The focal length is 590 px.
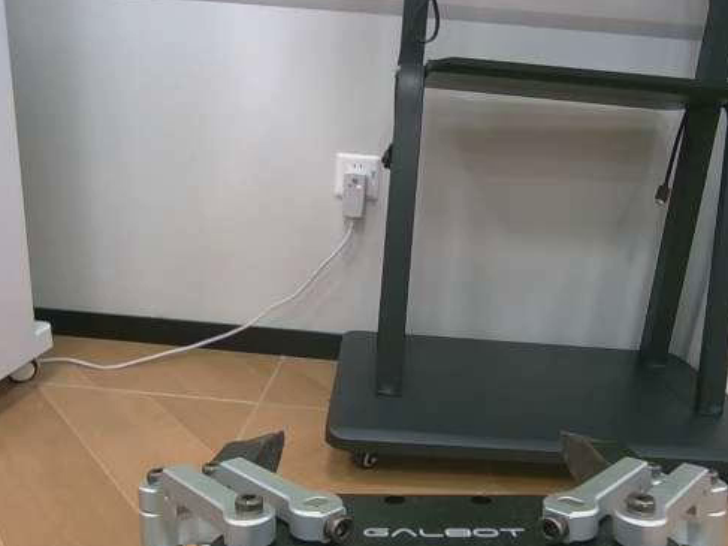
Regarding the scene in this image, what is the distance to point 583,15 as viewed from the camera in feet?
3.566

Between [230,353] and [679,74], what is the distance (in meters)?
1.050

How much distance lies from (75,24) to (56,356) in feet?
2.106

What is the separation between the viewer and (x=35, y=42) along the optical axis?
1.173 meters

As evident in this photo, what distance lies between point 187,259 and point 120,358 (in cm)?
24.2

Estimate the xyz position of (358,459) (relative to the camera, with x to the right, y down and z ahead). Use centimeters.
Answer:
(-0.9, 28.1, 86.2)

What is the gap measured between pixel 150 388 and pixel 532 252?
2.589ft

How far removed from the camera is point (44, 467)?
0.817 metres

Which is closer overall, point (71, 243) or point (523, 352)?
point (523, 352)

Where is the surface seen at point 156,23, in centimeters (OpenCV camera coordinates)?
(-39.0, -46.9, 114.8)

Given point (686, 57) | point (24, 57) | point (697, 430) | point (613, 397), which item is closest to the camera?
point (697, 430)

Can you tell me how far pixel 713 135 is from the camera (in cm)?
100.2

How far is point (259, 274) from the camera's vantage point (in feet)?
4.080

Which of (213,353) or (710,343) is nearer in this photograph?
(710,343)

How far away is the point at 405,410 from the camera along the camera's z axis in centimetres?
86.5

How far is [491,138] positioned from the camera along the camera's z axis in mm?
1147

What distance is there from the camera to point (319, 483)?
817 millimetres

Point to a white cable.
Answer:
(245, 322)
